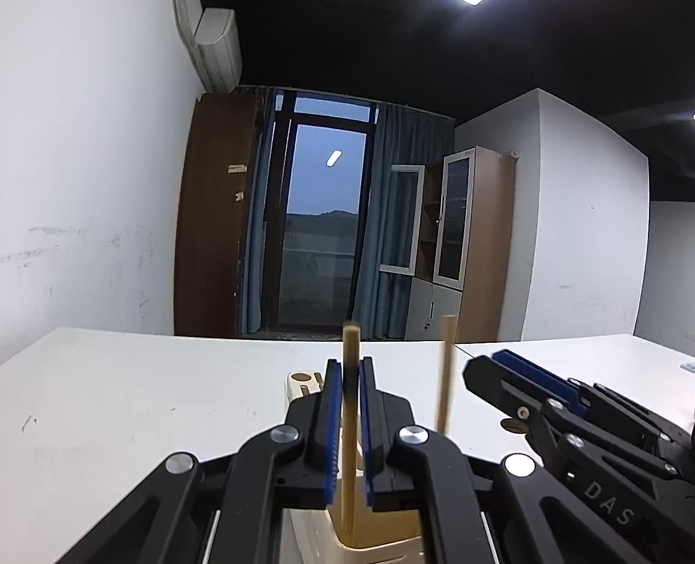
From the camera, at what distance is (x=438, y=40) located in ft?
6.650

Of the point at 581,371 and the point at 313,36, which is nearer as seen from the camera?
the point at 581,371

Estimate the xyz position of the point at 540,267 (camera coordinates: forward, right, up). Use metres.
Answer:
(2.087, 1.346, 0.109)

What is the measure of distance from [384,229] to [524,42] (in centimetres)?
212.8

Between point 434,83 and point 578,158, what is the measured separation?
1.452 m

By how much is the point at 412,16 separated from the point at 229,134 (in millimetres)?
1540

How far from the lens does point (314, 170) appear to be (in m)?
3.201

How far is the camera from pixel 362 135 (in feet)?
10.613

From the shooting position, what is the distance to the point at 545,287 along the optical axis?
2118 mm

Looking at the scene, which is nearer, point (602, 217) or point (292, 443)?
point (292, 443)

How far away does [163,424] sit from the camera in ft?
1.325

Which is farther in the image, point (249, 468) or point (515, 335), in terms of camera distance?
point (515, 335)

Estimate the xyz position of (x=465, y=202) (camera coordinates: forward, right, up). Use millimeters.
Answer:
(2260, 839, 569)

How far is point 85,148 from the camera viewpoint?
2.468 feet

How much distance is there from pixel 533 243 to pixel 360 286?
1.675m

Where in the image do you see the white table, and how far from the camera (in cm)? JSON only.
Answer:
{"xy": [112, 415], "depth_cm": 38.6}

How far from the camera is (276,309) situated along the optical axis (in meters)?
3.261

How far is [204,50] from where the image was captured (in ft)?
5.015
